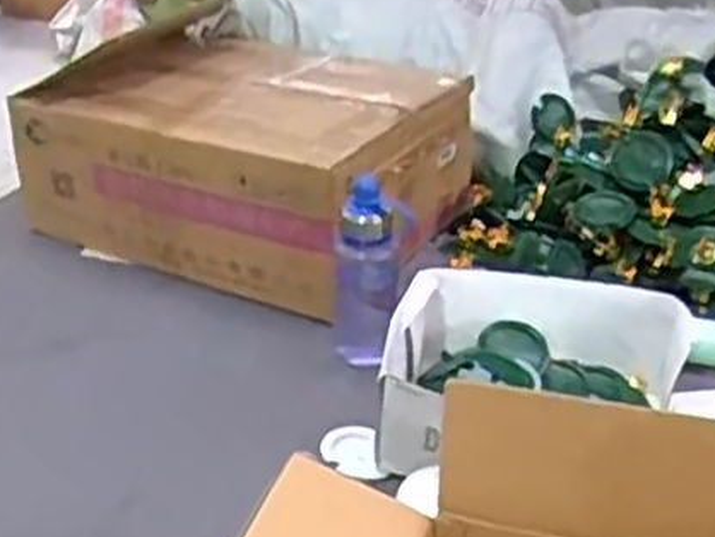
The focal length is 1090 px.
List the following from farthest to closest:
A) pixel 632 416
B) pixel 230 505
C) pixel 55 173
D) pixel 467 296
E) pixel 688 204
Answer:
pixel 55 173 > pixel 688 204 > pixel 467 296 > pixel 230 505 > pixel 632 416

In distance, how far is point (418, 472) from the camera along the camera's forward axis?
1021mm

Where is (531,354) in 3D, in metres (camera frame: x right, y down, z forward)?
(0.185, 0.093, 1.173)

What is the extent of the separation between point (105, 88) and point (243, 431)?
1.952 ft

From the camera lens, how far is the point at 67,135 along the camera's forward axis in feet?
4.87

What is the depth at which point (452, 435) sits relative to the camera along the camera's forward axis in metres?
0.83

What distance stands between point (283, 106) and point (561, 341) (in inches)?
18.75

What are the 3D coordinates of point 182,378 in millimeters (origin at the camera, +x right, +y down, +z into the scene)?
(-205, 129, 1258)

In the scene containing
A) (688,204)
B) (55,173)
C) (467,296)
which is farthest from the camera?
(55,173)

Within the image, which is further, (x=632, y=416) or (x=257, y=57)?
(x=257, y=57)

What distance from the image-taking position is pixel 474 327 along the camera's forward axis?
1236mm

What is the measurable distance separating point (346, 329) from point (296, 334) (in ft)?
0.26

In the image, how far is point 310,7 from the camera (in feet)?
5.83

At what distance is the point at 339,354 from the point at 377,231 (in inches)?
6.71

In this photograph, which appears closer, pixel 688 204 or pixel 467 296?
pixel 467 296

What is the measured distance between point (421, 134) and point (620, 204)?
26.4 cm

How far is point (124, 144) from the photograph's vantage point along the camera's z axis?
4.723ft

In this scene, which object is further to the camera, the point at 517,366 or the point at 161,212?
the point at 161,212

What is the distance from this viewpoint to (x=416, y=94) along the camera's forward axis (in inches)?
62.20

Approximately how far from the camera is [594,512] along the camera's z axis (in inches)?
31.90

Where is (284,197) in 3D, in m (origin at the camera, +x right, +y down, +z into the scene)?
(-0.088, -0.085, 1.310)

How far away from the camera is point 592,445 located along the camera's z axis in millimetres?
786

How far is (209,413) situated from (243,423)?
49mm
